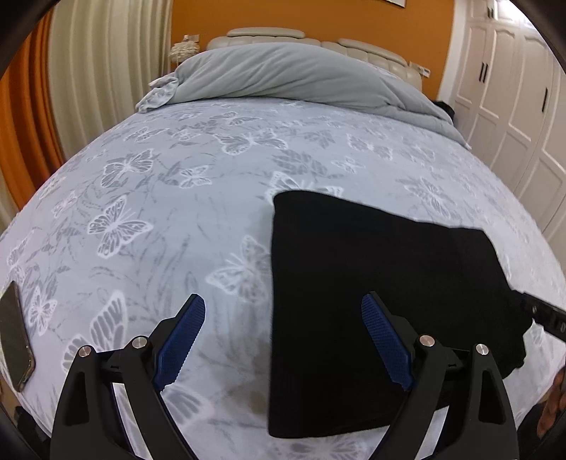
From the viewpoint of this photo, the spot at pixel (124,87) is 100.1 centimetres away.
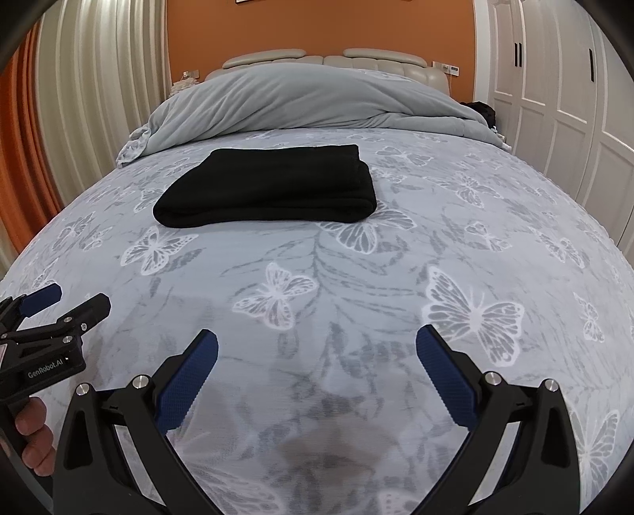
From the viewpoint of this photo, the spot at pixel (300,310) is 19.2 centimetres away.
